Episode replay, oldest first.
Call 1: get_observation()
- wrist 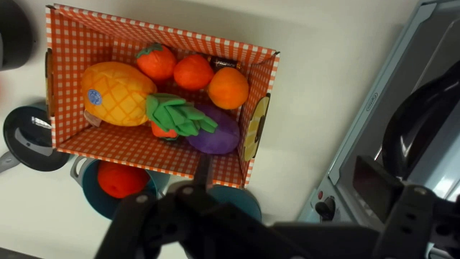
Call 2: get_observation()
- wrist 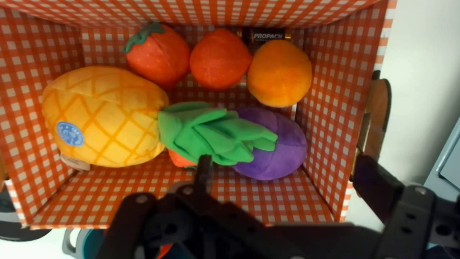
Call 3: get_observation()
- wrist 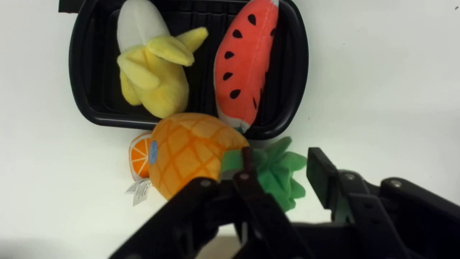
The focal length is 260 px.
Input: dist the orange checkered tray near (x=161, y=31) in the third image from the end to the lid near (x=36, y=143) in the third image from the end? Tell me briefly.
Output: Just about 28.9 cm.
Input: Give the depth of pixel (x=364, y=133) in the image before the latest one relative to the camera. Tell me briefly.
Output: Approximately 18.1 cm.
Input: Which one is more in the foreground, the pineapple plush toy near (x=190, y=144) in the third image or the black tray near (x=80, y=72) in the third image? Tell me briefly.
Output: The nearer one is the pineapple plush toy.
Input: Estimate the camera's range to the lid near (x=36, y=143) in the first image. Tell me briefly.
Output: I'd say 41.5 cm.
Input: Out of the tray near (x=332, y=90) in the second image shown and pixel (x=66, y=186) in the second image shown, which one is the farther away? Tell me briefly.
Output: Pixel (x=66, y=186) in the second image shown, I'd say.
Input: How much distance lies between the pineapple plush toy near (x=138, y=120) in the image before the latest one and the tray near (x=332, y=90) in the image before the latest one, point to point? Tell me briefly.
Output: Close to 15.2 cm.
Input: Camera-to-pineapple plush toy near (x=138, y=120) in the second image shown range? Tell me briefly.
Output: 19.4 cm from the camera.
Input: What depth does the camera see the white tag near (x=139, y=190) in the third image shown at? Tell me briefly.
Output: Roughly 29.1 cm.
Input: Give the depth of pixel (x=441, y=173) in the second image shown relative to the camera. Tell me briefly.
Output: About 26.7 cm from the camera.
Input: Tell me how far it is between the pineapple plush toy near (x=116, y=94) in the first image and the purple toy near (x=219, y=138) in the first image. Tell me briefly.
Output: roughly 13.9 cm
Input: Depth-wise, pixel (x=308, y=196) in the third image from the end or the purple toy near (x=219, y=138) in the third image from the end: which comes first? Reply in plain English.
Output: Going with the purple toy near (x=219, y=138) in the third image from the end.
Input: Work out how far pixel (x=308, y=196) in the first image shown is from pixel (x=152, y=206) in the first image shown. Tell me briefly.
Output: approx 39.6 cm
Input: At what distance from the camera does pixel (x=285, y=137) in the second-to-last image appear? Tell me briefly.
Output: Roughly 22.6 cm.
